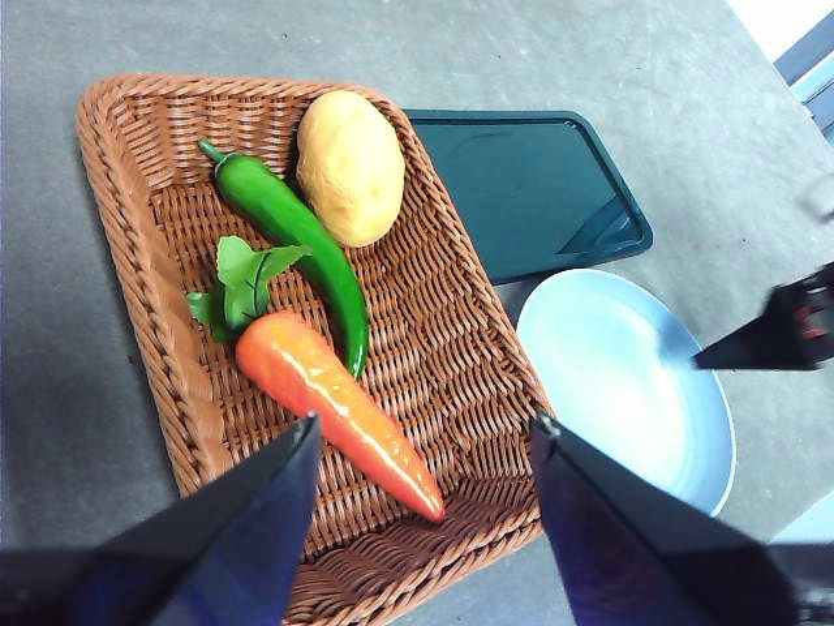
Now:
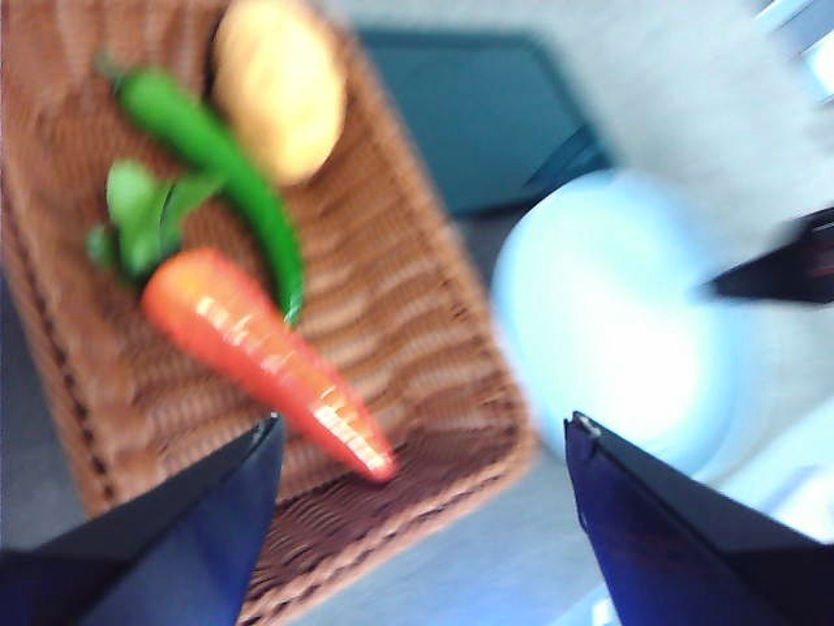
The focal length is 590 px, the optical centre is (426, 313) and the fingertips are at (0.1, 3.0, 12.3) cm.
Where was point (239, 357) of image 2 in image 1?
[314, 402]
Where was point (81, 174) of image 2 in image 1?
[186, 241]
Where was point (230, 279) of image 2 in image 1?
[307, 336]
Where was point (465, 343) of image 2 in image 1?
[514, 394]
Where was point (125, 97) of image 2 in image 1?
[224, 175]
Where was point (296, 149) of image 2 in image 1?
[366, 220]
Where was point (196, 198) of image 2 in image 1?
[284, 262]
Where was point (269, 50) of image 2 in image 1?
[347, 134]
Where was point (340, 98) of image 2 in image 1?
[403, 176]
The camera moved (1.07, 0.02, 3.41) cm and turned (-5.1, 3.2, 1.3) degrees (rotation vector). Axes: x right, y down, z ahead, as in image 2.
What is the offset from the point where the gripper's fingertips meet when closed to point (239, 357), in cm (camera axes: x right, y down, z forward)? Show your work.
Same point in image 1: (314, 402)
Lens distortion: small
Corrected for the turn = (314, 402) rotated by (5.1, -3.2, -1.3) degrees = (282, 352)
Shift in x = 282 - 239 = 43 px
Pixels from centre = 282 - 426 = -144 px
Depth = (focal length × move right - pixels from centre × move ahead) / shift = (590 × 1.07 - (-144) × 3.41) / 43 = (631.3 - (-491.04)) / 43 = 1122.34 / 43 = 26.1 cm
Right of the camera = (x - centre x) × depth / focal length = (239 - 426) × 26.1 / 590 = -8.3 cm
Down from the camera = (y - centre y) × depth / focal length = (357 - 313) × 26.1 / 590 = 1.9 cm
Offset = (right, down, depth) - fingertips = (-8.3, 1.9, 26.1) - (0.1, 3.0, 12.3) = (-8.4, -1.1, 13.8) cm
Between the fingers? no
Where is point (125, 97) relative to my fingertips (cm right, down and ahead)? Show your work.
Same point in image 1: (224, 175)
Lens distortion: small
Corrected for the turn = (224, 175) rotated by (5.1, -3.2, -1.3) degrees = (177, 120)
Shift in x = 177 - 125 = 52 px
Pixels from centre = 177 - 426 = -249 px
Depth = (focal length × move right - pixels from centre × move ahead) / shift = (590 × 1.07 - (-249) × 3.41) / 52 = (631.3 - (-849.09)) / 52 = 1480.39 / 52 = 28.5 cm
Right of the camera = (x - centre x) × depth / focal length = (125 - 426) × 28.5 / 590 = -14.5 cm
Down from the camera = (y - centre y) × depth / focal length = (97 - 313) × 28.5 / 590 = -10.4 cm
Offset = (right, down, depth) - fingertips = (-14.5, -10.4, 28.5) - (0.1, 3.0, 12.3) = (-14.6, -13.4, 16.2) cm
Between the fingers? no
